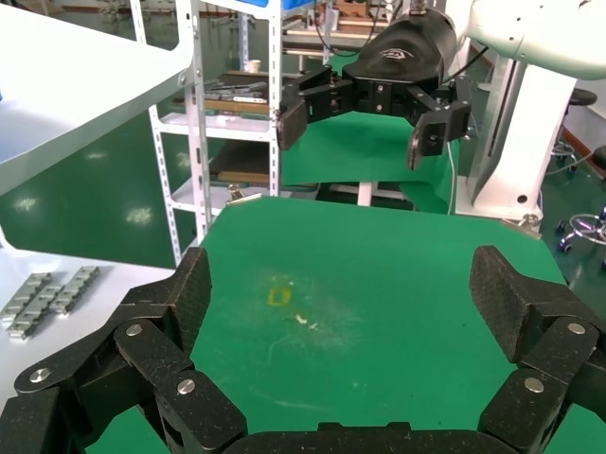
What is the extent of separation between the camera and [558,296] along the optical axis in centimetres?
11.9

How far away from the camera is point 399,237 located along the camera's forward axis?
709mm

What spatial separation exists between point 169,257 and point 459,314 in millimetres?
1646

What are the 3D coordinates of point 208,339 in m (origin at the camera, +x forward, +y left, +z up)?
(0.510, 0.116, -0.139)

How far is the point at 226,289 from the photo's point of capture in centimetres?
58.3

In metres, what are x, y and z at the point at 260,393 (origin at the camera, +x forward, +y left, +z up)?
(0.450, 0.046, -0.184)

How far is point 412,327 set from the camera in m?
0.540

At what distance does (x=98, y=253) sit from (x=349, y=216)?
5.309 feet

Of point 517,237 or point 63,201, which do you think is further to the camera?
point 63,201

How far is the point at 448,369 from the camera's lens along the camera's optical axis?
0.488m

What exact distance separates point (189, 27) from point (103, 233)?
186.2cm

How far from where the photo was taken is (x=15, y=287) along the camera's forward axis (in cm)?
71.9

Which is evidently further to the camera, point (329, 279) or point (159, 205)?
point (159, 205)

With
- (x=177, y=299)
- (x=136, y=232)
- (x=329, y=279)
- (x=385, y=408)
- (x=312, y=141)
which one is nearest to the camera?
(x=177, y=299)

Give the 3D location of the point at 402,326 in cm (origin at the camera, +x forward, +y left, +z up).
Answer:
(54.2, -13.2, -13.3)

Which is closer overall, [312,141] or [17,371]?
[17,371]

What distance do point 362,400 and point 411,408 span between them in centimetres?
5.4

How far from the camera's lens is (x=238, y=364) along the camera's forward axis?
0.482 m

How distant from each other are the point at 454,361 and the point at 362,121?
96.8cm

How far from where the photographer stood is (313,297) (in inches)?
22.79

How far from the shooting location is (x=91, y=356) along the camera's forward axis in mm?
99

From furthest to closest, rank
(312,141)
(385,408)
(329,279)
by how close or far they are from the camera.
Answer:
(312,141)
(329,279)
(385,408)

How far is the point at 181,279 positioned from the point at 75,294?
0.674 meters
